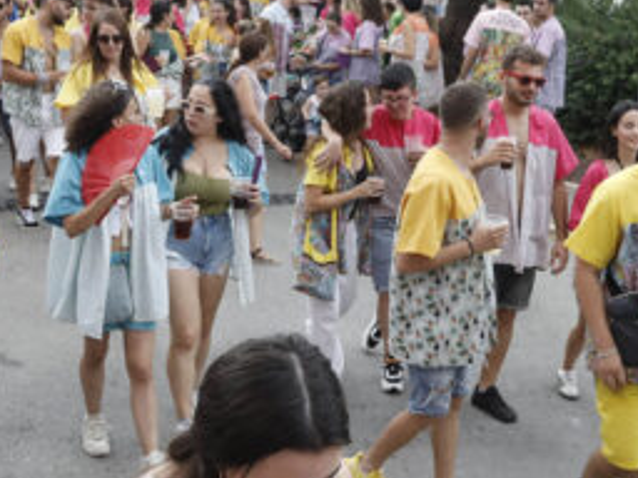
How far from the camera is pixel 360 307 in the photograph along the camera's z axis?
7.40 metres

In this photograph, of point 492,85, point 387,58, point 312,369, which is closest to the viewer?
point 312,369

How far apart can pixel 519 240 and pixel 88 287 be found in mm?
2209

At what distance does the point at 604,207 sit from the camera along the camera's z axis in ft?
12.9

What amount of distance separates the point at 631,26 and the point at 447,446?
8.14 metres

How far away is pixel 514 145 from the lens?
5.34m

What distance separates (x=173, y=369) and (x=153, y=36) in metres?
6.12

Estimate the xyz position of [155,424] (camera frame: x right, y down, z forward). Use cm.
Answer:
(-70, 81, 486)

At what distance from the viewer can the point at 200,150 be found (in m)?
5.09

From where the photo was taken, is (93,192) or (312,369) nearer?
(312,369)

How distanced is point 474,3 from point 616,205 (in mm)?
10606

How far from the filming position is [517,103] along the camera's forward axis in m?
5.49

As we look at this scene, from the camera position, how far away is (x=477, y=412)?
19.0 ft

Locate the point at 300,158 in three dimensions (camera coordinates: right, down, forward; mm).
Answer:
(-194, -903, 12374)

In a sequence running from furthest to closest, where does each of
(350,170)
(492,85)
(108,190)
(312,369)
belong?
(492,85) → (350,170) → (108,190) → (312,369)

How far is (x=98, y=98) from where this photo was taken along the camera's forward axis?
4.57 meters

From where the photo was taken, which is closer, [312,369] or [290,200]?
[312,369]

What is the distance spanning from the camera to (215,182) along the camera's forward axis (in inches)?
197

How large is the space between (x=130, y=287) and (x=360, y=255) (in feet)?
5.10

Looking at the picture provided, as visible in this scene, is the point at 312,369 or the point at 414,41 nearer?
the point at 312,369

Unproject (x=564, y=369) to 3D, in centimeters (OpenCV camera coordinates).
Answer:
(136, 73, 599)

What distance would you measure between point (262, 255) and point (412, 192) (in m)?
4.00

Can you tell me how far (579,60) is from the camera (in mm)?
11524
